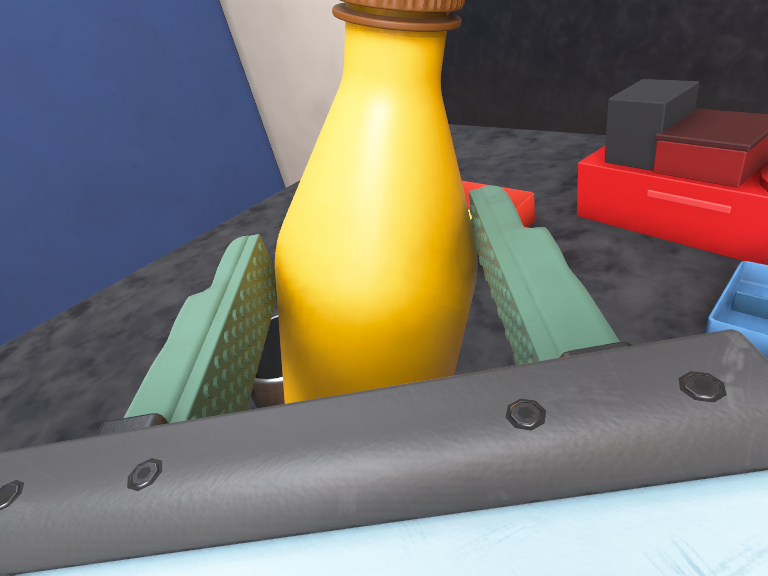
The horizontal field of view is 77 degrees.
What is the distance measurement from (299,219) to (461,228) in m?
0.044

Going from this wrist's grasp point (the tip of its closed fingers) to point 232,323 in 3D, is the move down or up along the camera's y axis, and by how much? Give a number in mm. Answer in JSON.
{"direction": "down", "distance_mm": 24}

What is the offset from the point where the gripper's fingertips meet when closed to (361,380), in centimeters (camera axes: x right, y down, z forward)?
(-0.2, 4.3, -1.1)

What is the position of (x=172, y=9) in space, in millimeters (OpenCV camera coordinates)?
(-1029, -1355, 2328)

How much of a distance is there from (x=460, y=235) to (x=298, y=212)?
45mm

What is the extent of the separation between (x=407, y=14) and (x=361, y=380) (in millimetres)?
94

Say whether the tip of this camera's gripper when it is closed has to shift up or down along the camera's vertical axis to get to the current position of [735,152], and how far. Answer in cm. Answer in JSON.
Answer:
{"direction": "up", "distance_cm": 13.9}

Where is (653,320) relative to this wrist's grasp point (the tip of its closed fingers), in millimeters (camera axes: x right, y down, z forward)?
(311, 52, 392)

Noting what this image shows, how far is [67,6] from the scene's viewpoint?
2.042 m

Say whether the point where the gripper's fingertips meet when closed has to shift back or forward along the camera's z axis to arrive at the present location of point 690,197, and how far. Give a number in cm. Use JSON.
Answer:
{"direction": "forward", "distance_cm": 45.0}

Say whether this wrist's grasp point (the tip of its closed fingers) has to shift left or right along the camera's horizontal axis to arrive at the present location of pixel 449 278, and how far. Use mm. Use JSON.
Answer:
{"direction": "right", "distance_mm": 22}

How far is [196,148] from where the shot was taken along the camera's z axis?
8.521 feet

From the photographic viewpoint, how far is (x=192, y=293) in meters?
0.813

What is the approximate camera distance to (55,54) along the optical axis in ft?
6.753

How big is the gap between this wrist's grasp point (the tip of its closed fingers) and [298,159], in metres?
2.784

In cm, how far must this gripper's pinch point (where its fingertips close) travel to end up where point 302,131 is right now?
263.3

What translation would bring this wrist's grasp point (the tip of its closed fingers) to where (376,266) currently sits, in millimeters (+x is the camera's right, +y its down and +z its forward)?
(3, 10, -30)

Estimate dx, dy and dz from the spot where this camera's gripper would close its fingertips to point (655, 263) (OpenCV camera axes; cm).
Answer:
(35.8, -1.6, 47.2)

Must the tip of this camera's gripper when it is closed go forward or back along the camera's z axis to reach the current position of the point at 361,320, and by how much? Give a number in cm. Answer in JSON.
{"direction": "back", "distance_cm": 2.5}

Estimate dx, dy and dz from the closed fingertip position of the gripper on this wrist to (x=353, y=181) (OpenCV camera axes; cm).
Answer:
(-0.3, -1.1, -3.5)
